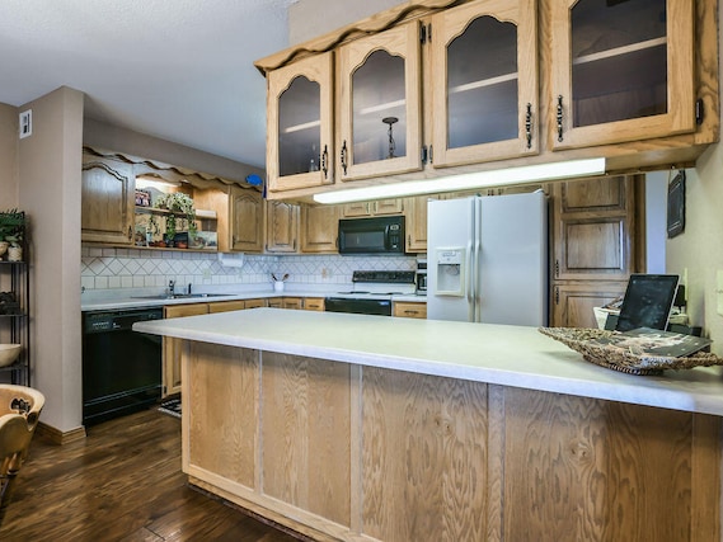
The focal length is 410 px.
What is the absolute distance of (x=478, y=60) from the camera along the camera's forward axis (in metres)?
1.55

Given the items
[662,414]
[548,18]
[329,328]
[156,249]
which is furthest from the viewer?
[156,249]

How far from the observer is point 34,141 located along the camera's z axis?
295 centimetres

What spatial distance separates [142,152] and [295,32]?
2.49 meters

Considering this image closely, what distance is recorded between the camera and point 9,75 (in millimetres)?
2602

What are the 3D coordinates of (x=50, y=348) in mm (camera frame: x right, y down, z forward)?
(-2217, 551, 2822)

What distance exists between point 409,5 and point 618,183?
234cm

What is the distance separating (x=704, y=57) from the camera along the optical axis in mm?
1187

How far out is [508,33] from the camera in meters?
1.47

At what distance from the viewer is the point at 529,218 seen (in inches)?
125

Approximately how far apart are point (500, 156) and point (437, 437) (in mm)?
1030

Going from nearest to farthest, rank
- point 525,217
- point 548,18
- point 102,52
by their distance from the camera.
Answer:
point 548,18 < point 102,52 < point 525,217

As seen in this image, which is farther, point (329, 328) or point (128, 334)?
point (128, 334)

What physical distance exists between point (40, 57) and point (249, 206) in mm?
2495

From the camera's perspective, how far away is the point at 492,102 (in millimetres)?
1529

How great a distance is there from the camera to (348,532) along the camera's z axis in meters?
1.66

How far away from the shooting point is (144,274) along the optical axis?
3.99 m

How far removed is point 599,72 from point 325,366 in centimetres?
143

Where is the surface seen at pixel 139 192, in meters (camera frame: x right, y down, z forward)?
(-2.12, -0.75, 3.81)

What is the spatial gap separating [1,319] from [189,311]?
1.35 meters

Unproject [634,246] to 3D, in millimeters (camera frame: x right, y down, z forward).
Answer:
(2032, -181, 3133)

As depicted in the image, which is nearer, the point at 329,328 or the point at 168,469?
the point at 329,328

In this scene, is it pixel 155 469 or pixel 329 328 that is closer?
pixel 329 328
